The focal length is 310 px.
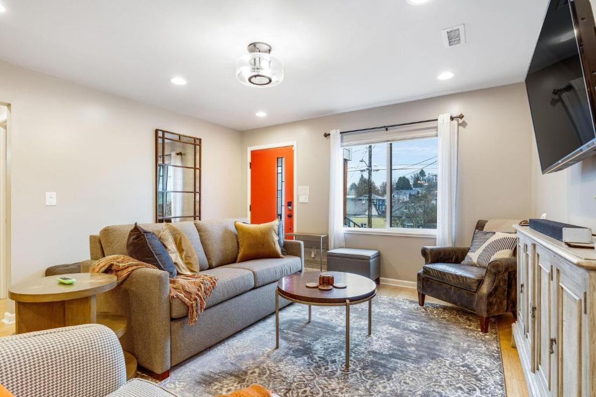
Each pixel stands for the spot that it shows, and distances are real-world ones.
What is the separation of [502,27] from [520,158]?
166 centimetres

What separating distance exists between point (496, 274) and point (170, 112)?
4415 mm

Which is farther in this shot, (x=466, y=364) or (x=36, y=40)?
(x=36, y=40)

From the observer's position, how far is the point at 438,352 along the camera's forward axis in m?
2.29

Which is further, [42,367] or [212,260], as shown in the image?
[212,260]

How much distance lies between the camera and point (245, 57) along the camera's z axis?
252 cm

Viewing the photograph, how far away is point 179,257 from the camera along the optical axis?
265 cm

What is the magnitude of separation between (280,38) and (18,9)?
182 cm

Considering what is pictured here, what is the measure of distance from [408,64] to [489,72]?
90cm

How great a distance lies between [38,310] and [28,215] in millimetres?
1709

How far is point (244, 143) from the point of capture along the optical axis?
5.69 m

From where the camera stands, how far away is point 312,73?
3.23m

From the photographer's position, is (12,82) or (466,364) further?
(12,82)

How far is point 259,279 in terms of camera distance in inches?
111

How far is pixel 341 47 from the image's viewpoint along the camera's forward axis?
8.84 feet

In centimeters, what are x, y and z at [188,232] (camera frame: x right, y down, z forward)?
(-105, 32, 299)

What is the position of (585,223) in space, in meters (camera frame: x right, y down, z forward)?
(1.59, 0.14, 1.72)

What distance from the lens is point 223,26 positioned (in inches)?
92.6

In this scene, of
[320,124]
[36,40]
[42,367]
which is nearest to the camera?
[42,367]

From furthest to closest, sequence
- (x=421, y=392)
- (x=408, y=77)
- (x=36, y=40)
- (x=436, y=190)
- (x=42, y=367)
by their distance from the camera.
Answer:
(x=436, y=190), (x=408, y=77), (x=36, y=40), (x=421, y=392), (x=42, y=367)

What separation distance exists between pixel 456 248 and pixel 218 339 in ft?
8.53

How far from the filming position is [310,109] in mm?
4492

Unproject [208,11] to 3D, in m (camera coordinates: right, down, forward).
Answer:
(-0.62, -1.31, 2.17)
